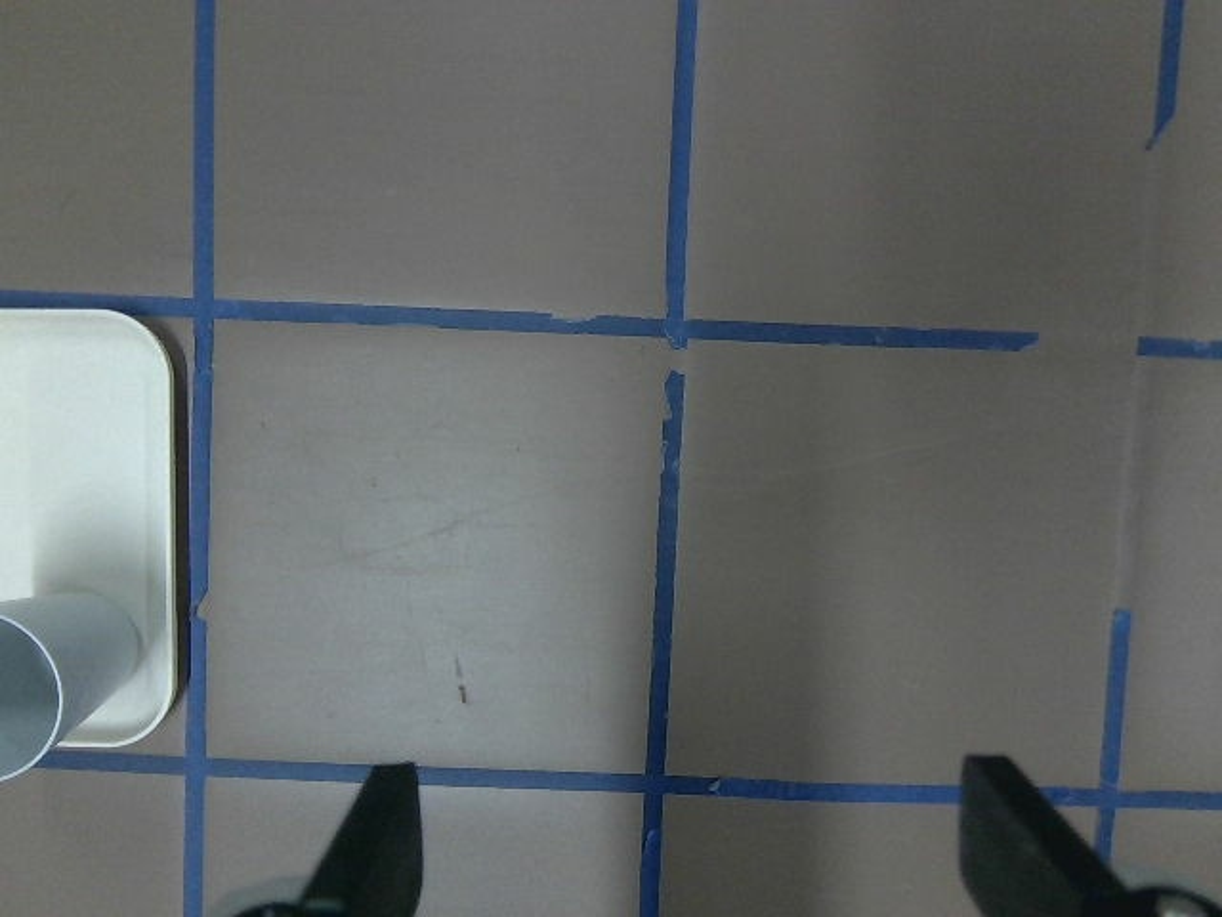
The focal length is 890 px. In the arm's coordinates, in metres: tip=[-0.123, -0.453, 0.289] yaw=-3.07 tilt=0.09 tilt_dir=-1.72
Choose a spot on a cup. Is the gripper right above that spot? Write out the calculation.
Cup: at (69, 648)
Spot straight below the gripper: (634, 556)
Gap right in the image ≈ -0.256 m
Gap up in the image ≈ -0.027 m
Image right, in the arm's axes = (cos(yaw), sin(yaw)) = (cos(-3.07), sin(-3.07)) = (-0.997, -0.072)
Image up, in the arm's axes = (-sin(yaw), cos(yaw)) = (0.072, -0.997)
Move = gap right × image right + gap up × image up = -0.256 × (-0.997, -0.072) + (-0.027) × (0.072, -0.997) = (0.253, 0.045) m
Target = tip + move = (-0.123, -0.453) + (0.253, 0.045) = (0.130, -0.408) m
Distance to move = √(0.253² + 0.045²) = 0.257 m
Lined up (within 0.02 m)? 0.257 ≥ 0.02, so no
